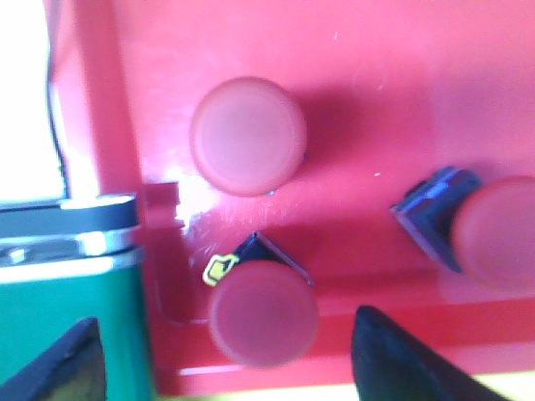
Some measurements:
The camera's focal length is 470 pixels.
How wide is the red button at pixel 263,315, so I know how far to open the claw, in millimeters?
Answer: 36 millimeters
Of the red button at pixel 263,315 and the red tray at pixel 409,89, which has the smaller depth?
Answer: The red button
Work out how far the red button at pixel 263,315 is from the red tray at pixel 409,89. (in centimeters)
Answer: 12.9 centimeters
